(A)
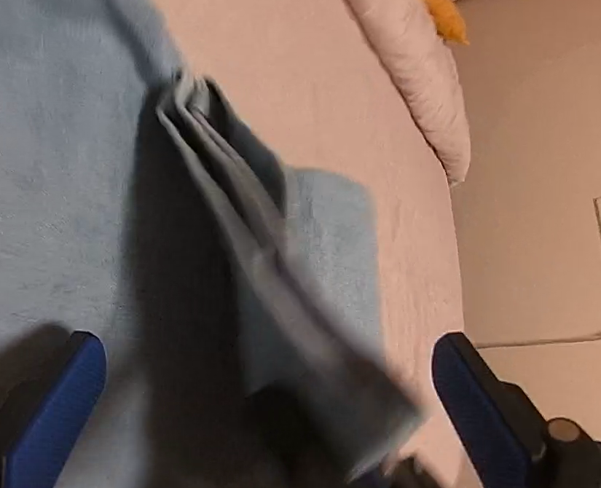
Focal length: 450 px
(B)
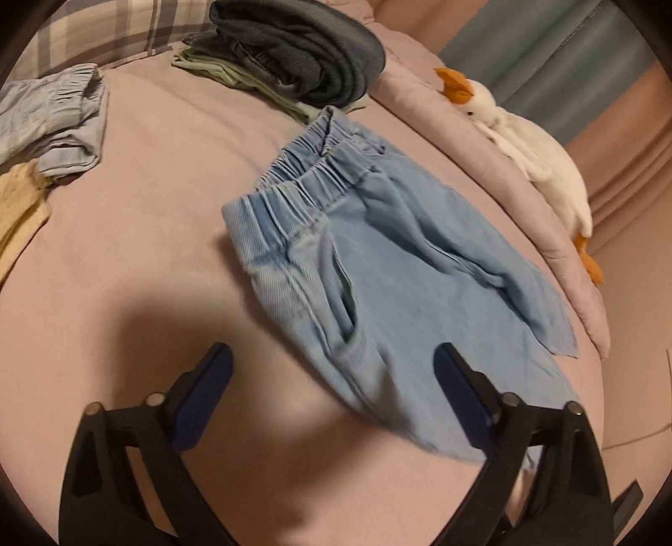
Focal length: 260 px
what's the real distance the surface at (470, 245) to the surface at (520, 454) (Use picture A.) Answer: 124.4cm.
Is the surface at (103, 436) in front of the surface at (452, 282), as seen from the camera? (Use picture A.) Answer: Yes.
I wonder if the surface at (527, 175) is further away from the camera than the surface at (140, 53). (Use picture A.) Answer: Yes.
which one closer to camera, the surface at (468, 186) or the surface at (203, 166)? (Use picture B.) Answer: The surface at (203, 166).
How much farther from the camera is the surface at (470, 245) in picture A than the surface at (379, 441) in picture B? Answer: 110.1cm.
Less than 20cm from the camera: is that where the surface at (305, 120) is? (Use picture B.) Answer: No.
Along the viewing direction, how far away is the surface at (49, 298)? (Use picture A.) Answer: 11.3cm.
